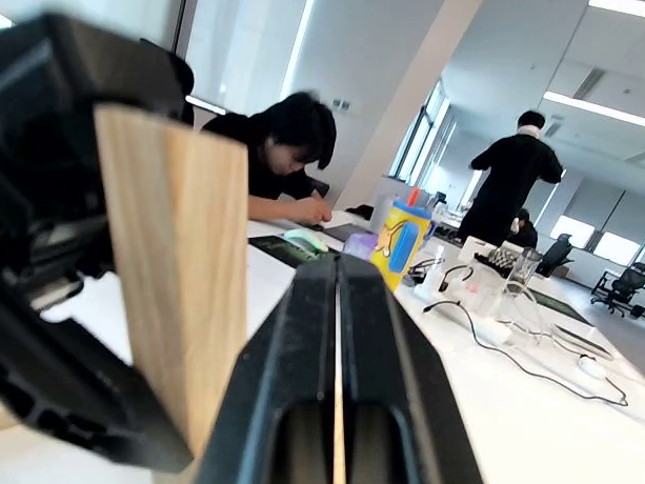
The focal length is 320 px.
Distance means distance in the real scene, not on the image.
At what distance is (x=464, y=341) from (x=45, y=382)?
1.851 feet

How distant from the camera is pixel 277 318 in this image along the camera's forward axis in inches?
2.61

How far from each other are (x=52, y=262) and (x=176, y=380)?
60mm

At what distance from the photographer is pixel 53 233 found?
101mm

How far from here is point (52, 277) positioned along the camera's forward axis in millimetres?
114

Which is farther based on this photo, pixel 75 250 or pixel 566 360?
pixel 566 360

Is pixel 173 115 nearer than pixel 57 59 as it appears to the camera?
No

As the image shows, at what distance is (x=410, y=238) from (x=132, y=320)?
0.521 metres

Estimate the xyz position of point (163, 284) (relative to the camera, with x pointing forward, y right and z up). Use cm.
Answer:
(9.2, -4.6, -1.2)

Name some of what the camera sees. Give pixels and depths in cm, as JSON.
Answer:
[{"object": "held leg", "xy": [180, 281], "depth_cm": 9.0}]

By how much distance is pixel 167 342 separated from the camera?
0.098 metres

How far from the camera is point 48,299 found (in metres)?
0.116

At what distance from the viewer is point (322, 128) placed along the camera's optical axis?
92.0cm

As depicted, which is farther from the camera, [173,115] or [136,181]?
[173,115]

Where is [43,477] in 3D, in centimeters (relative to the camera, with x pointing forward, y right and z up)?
(18.1, -16.5, -13.9)

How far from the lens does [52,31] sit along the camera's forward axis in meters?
0.075

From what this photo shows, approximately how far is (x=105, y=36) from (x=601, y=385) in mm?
771

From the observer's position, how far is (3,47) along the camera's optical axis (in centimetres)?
7.8
